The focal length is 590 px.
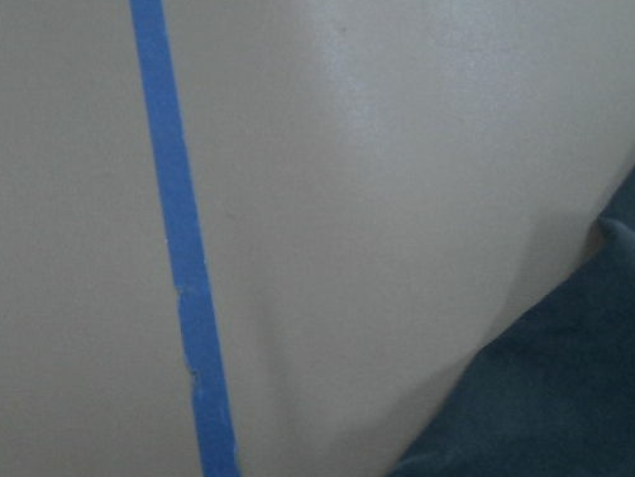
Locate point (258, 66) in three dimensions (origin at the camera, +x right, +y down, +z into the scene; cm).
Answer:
(-1.9, -5.6, 19.6)

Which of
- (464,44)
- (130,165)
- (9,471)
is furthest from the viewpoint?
(464,44)

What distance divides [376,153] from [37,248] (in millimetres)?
106

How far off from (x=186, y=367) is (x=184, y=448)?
2.2 centimetres

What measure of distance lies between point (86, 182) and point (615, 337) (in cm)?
16.9

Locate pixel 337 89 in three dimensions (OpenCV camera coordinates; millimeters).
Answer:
(7, -50, 199)

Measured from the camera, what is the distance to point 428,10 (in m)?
0.213

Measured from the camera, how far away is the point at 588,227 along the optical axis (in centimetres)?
20.2

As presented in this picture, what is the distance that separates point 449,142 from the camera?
0.657ft

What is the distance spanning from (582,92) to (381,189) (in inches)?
3.47

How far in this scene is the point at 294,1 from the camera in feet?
0.672

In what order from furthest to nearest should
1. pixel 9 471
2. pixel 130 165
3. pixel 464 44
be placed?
pixel 464 44 → pixel 130 165 → pixel 9 471

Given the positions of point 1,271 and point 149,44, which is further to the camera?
point 149,44

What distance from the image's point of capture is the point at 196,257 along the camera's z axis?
0.176 metres

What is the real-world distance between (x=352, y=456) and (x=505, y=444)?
44 millimetres

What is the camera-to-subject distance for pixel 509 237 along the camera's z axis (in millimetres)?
195

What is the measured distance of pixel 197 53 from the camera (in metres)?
0.194

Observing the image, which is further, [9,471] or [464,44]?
[464,44]

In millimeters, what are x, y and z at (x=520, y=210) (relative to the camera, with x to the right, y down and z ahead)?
(69, -9, 198)

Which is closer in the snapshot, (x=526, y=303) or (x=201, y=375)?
(x=201, y=375)

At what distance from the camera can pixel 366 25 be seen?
0.207m

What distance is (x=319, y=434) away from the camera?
0.167m
